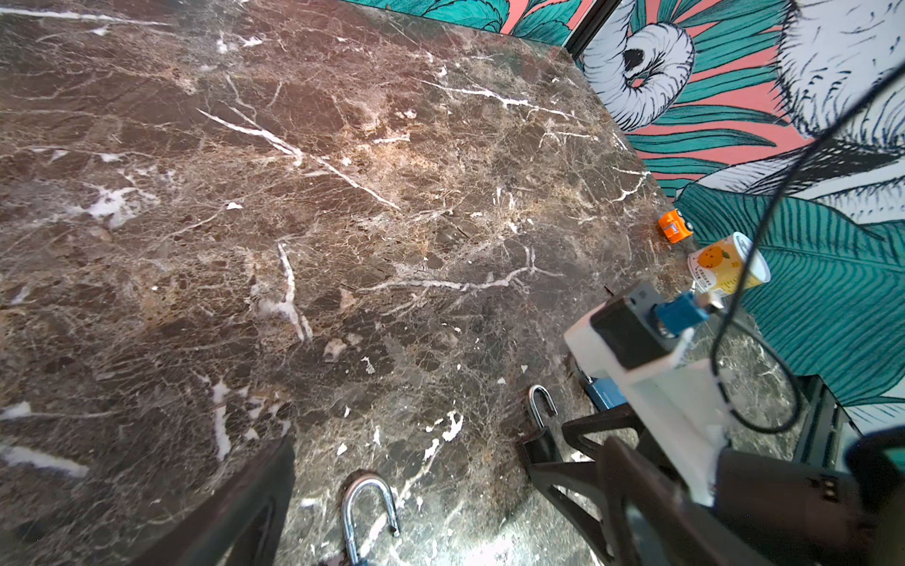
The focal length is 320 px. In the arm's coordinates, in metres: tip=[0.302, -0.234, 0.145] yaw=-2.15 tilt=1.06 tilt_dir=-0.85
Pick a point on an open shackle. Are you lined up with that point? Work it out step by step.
Open shackle: at (369, 510)
Spot straight below the gripper: (349, 466)
Error right in the image ≈ 0.016 m
Error up in the image ≈ -0.022 m
Image right, in the arm's axes = (cos(yaw), sin(yaw)) = (cos(-2.15), sin(-2.15)) = (-0.547, -0.837)
Image up, in the arm's axes = (-sin(yaw), cos(yaw)) = (0.837, -0.547)
Move = error right × image right + error up × image up = 0.016 × (-0.547, -0.837) + (-0.022) × (0.837, -0.547) = (-0.027, -0.001) m
New position = tip + move = (0.302, -0.234) + (-0.027, -0.001) = (0.275, -0.235) m
Distance to move = √((-0.027)² + (-0.001)²) = 0.027 m
Lined up (within 0.02 m)? 0.027 ≥ 0.02, so no
